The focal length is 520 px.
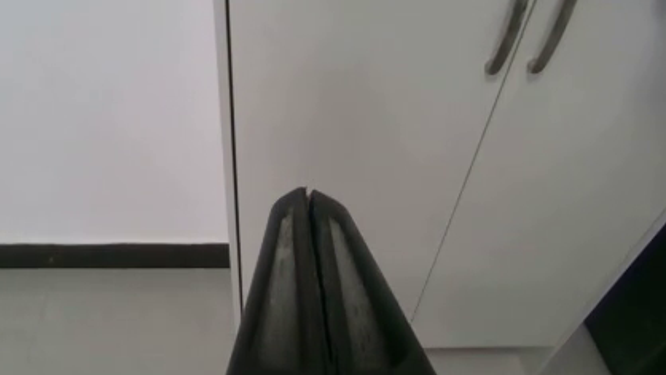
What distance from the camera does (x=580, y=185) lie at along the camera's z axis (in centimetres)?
61.0

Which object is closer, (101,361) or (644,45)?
(644,45)

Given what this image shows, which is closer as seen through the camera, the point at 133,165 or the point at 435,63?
the point at 435,63

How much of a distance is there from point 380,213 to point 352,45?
21.2cm

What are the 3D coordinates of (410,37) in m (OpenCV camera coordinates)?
(0.061, -0.122, 0.455)

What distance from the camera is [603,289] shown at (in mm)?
753

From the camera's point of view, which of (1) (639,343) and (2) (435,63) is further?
(1) (639,343)

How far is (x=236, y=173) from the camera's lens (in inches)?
20.66

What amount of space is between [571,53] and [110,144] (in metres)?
0.657

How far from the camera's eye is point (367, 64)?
1.529ft

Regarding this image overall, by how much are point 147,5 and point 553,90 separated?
1.644ft

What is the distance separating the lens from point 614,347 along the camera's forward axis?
96.2 cm

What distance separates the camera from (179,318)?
95.6cm

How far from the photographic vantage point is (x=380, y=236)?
24.79 inches

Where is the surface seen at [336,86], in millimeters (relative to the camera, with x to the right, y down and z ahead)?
(1, -88, 476)

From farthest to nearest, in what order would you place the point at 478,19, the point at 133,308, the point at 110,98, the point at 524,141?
the point at 133,308 > the point at 110,98 > the point at 524,141 > the point at 478,19

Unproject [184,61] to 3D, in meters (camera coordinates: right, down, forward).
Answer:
(-0.215, -0.180, 0.746)

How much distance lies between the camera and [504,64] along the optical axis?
487mm

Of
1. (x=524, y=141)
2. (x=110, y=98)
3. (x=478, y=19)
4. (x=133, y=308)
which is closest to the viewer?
(x=478, y=19)

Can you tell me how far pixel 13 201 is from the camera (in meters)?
0.879

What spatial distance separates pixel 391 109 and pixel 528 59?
121mm

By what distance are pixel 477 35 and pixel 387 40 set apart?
74 mm

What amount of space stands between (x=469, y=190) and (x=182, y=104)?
44.4 centimetres
